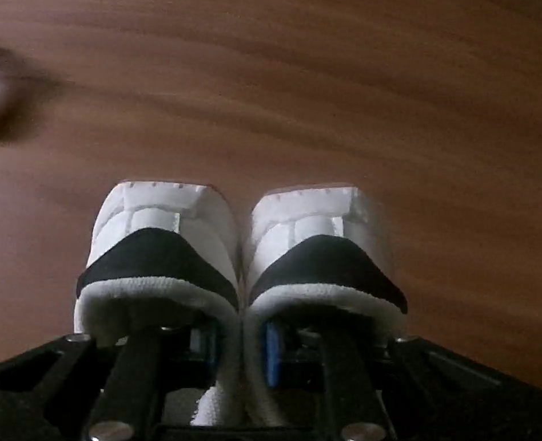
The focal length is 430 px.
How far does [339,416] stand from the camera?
0.208 ft

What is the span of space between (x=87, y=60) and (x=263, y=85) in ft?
0.59

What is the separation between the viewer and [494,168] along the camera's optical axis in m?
0.35

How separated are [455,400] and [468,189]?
317 mm

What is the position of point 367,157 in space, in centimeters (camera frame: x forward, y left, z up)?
(35.4, -8.2, 5.3)

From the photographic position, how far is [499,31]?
0.42 meters

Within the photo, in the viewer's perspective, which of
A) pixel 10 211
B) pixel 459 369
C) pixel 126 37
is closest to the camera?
pixel 459 369

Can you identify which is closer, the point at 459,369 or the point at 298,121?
the point at 459,369

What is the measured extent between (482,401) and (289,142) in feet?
1.00

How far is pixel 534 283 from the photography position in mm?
316

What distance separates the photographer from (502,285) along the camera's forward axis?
315 mm

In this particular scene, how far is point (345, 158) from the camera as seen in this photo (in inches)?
13.86

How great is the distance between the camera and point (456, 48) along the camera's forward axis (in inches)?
15.99

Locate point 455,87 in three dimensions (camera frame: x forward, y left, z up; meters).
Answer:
(0.386, -0.186, 0.131)

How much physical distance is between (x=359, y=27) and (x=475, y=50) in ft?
0.44

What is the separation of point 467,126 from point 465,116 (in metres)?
0.01

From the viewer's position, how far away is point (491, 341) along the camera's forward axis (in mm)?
299

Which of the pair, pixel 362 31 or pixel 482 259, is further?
pixel 362 31

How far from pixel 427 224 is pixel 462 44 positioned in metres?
0.23

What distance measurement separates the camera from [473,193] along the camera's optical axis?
34.4cm

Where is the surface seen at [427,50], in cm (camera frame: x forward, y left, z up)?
(40.2, -16.5, 17.6)

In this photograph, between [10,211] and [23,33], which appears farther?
[23,33]

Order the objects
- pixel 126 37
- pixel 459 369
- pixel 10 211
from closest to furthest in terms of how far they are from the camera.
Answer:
pixel 459 369, pixel 10 211, pixel 126 37
